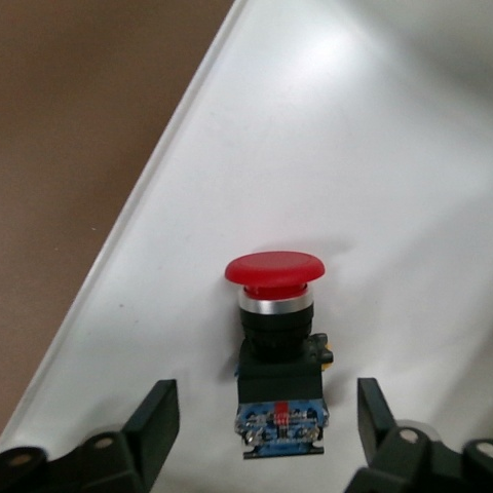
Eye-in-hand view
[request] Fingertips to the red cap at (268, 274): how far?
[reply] 52mm
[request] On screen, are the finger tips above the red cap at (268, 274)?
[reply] no
